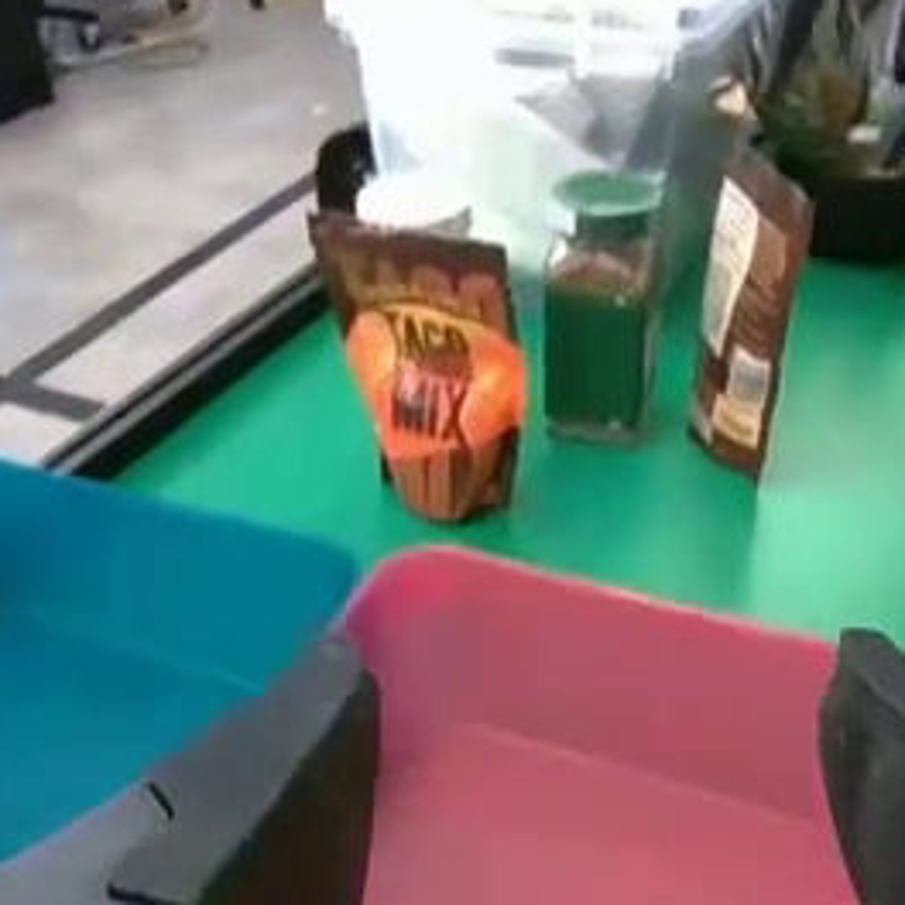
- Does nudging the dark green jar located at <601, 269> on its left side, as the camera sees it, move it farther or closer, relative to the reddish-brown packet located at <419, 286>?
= farther
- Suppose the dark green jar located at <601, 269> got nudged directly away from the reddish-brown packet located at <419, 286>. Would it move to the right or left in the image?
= right
